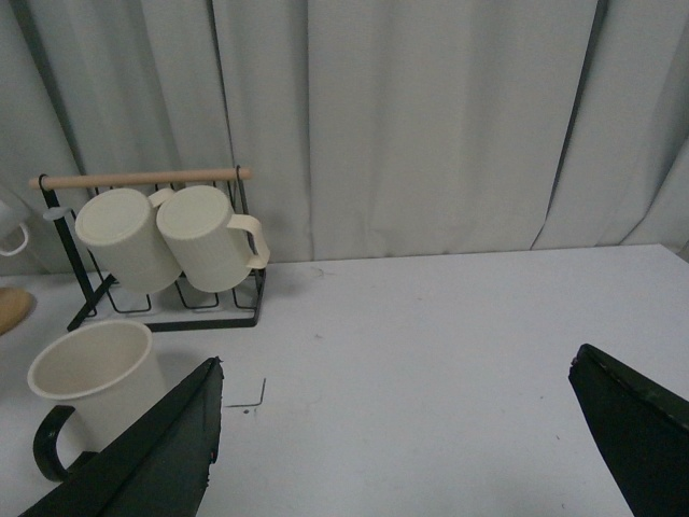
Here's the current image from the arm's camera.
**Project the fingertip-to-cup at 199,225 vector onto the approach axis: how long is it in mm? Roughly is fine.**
312 mm

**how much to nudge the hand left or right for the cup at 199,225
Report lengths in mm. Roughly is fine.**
154 mm to the left

